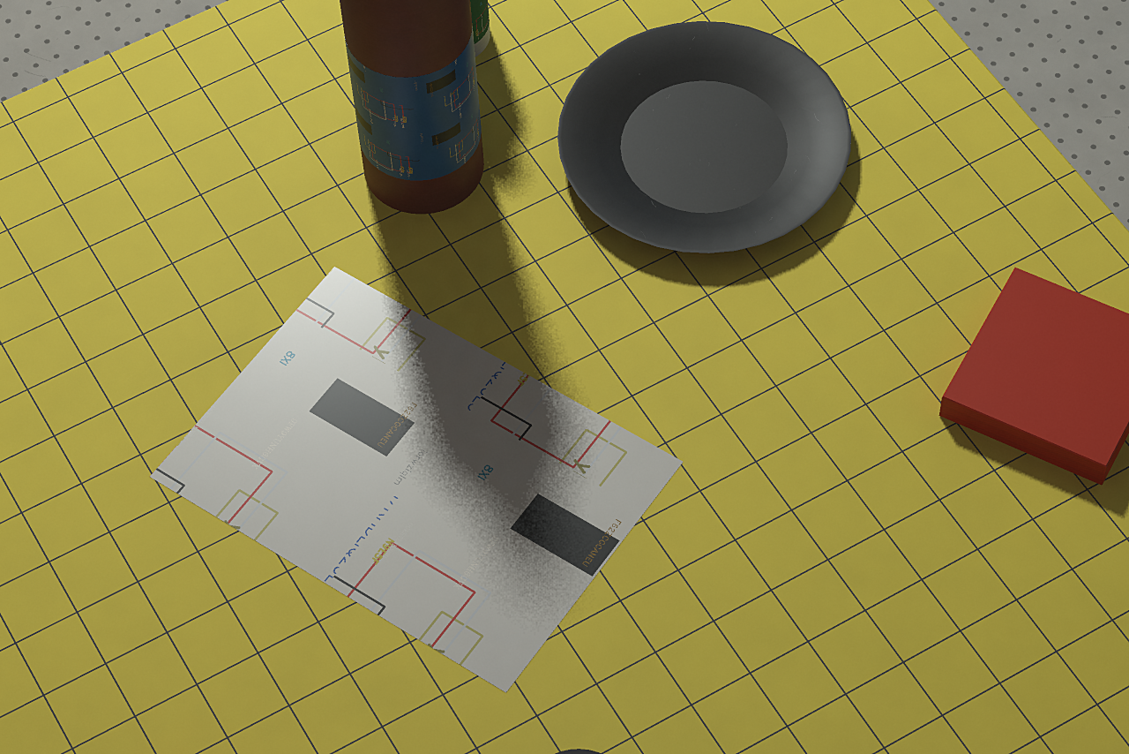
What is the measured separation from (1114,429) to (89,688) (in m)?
0.70

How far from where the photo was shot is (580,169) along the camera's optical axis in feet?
6.78

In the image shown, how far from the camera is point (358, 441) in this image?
1.96 metres

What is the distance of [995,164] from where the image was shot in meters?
2.08

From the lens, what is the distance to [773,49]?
212.1cm

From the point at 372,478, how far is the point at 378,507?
2.3 centimetres

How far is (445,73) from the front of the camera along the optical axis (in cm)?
194.7

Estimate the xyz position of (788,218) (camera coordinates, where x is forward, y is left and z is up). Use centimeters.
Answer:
(203.5, -16.0, 11.3)

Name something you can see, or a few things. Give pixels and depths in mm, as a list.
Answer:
- plate (704, 137): 2092 mm
- box (1048, 377): 1945 mm

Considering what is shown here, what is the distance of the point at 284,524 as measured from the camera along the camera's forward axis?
192.6 cm

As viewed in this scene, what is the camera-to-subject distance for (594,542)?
191.2cm

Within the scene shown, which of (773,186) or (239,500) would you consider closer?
(239,500)

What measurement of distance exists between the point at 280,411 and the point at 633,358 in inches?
9.77

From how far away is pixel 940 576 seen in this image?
1.89 m

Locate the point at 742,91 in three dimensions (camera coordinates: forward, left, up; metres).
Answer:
(2.115, -0.131, 0.211)

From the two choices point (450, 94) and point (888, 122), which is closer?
point (450, 94)

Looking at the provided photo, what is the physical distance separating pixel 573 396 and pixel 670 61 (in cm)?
29.8
